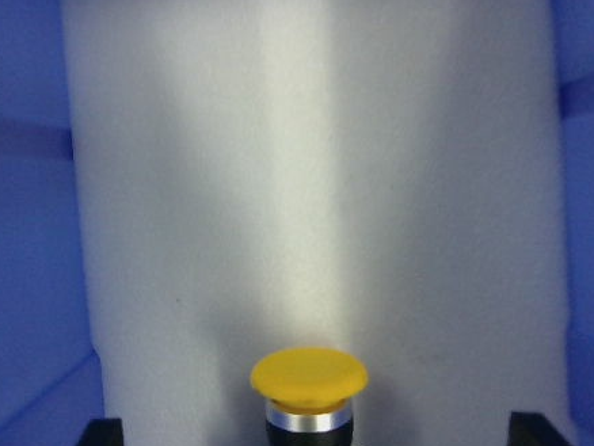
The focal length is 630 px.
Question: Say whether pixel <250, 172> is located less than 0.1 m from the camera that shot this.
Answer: No.

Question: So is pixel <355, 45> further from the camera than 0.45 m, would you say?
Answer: No.

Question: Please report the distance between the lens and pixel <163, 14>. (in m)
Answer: It's about 0.253 m away.

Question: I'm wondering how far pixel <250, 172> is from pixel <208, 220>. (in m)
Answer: About 0.027 m apart.

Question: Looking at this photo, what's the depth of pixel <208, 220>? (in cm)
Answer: That's 26.2 cm.

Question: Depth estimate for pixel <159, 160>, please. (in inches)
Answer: Somewhere near 10.2 in.

